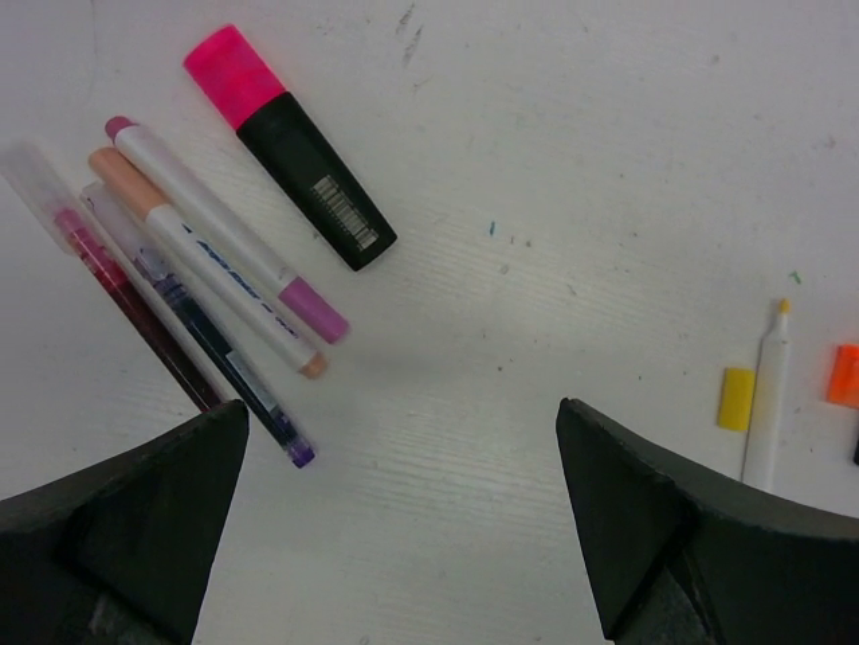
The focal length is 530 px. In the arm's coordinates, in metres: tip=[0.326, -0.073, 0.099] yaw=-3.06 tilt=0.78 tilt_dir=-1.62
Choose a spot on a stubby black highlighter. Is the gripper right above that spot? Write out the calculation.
Stubby black highlighter: at (266, 117)
Going straight down, the gripper lands at: (391, 367)
Error right in the image ≈ -0.050 m
Error up in the image ≈ 0.101 m
Image right, in the arm's axes = (cos(yaw), sin(yaw)) = (cos(-3.06), sin(-3.06)) = (-0.997, -0.082)
Image up, in the arm's axes = (-sin(yaw), cos(yaw)) = (0.082, -0.997)
Move = error right × image right + error up × image up = -0.050 × (-0.997, -0.082) + 0.101 × (0.082, -0.997) = (0.058, -0.097) m
Goal = tip + move = (0.326, -0.073) + (0.058, -0.097) = (0.384, -0.170) m
Length of the move = √(0.058² + (-0.097)²) = 0.113 m
Lined up (within 0.02 m)? 0.113 ≥ 0.02, so no
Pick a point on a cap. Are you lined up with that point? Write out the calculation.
Cap: at (224, 66)
Going straight down, the gripper lands at: (391, 367)
Error right in the image ≈ -0.065 m
Error up in the image ≈ 0.120 m
Image right, in the arm's axes = (cos(yaw), sin(yaw)) = (cos(-3.06), sin(-3.06)) = (-0.997, -0.082)
Image up, in the arm's axes = (-sin(yaw), cos(yaw)) = (0.082, -0.997)
Move = error right × image right + error up × image up = -0.065 × (-0.997, -0.082) + 0.120 × (0.082, -0.997) = (0.075, -0.114) m
Goal = tip + move = (0.326, -0.073) + (0.075, -0.114) = (0.401, -0.187) m
Length of the move = √(0.075² + (-0.114)²) = 0.136 m
Lined up (within 0.02 m)? 0.136 ≥ 0.02, so no
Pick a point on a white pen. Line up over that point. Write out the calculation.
White pen: at (112, 167)
Going straight down, the gripper lands at: (391, 367)
Error right in the image ≈ -0.110 m
Error up in the image ≈ 0.082 m
Image right, in the arm's axes = (cos(yaw), sin(yaw)) = (cos(-3.06), sin(-3.06)) = (-0.997, -0.082)
Image up, in the arm's axes = (-sin(yaw), cos(yaw)) = (0.082, -0.997)
Move = error right × image right + error up × image up = -0.110 × (-0.997, -0.082) + 0.082 × (0.082, -0.997) = (0.116, -0.073) m
Goal = tip + move = (0.326, -0.073) + (0.116, -0.073) = (0.442, -0.146) m
Length of the move = √(0.116² + (-0.073)²) = 0.137 m
Already lined up (within 0.02 m)? 0.137 ≥ 0.02, so no
